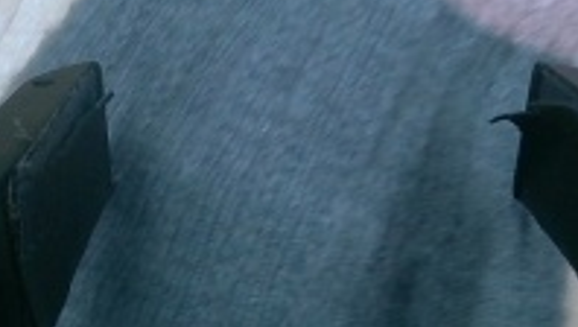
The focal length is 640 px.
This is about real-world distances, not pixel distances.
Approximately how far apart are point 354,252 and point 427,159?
2.4cm

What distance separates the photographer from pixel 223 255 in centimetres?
10.0

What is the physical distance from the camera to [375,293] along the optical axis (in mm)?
105

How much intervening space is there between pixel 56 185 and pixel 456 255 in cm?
7.2

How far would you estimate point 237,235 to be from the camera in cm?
10.0

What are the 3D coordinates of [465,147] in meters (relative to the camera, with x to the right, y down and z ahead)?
(0.031, -0.003, 0.112)

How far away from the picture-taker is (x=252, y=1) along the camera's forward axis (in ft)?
0.374

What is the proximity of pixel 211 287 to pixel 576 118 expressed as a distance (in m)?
0.058

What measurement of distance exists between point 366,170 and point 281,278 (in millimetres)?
26

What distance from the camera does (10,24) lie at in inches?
5.12

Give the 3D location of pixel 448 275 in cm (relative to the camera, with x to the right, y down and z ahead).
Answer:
(2.9, 2.0, 11.7)

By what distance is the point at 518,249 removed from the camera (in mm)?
112

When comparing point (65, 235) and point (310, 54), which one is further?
point (310, 54)

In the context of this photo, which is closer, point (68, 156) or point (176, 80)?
point (68, 156)

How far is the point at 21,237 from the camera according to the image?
6.9cm

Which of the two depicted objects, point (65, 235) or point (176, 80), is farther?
point (176, 80)

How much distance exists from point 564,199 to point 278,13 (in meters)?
0.057

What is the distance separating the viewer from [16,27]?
130mm

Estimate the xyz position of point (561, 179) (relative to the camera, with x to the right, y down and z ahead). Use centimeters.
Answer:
(3.9, 0.2, 9.1)

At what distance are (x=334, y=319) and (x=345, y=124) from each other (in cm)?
3.4

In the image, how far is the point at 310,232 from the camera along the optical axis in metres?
0.102
